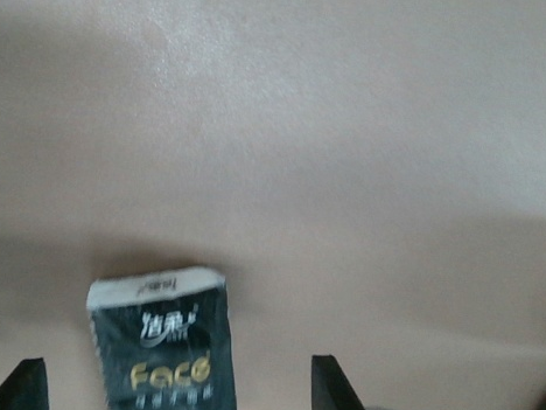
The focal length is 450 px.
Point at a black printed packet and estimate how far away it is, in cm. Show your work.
Pixel: (161, 327)
Edges: (103, 369), (230, 343)
Apparent size = √((230 − 103)² + (369 − 343)²) = 130 px
True size ≈ 4.9 cm
Distance = focal length × true size / apparent size = 450 × 4.9 / 130 = 17.0 cm
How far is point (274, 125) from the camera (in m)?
0.18
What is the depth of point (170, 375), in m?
0.17
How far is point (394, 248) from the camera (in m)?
0.21
